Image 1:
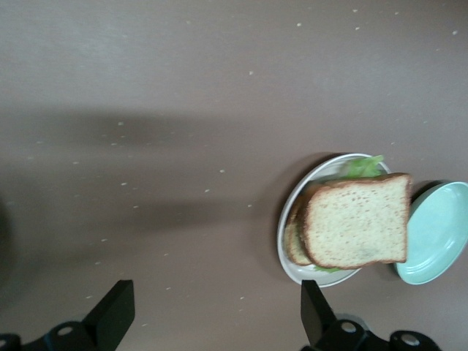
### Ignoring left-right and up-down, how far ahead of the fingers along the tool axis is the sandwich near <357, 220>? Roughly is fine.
About 19 cm

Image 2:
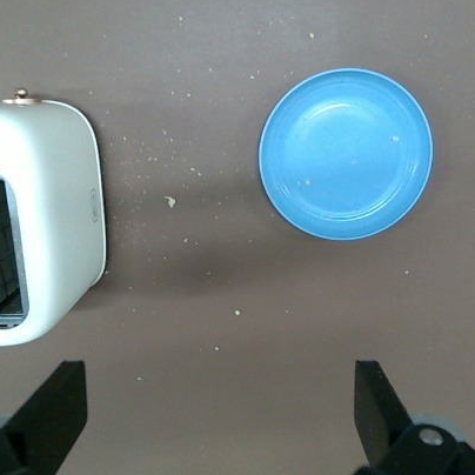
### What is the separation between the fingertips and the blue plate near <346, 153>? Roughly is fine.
About 41 cm

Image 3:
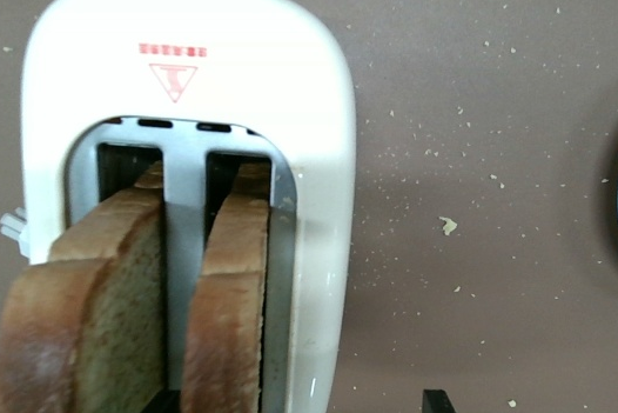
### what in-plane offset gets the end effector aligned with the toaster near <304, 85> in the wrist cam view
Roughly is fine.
0 cm right and 11 cm up

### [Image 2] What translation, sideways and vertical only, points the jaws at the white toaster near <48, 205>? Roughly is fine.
17 cm left and 3 cm up

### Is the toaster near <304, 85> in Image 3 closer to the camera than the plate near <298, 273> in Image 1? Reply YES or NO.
YES

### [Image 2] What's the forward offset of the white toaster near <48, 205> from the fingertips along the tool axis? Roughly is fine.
About 25 cm

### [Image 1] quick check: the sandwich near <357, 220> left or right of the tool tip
Right

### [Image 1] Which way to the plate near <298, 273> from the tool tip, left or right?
Right

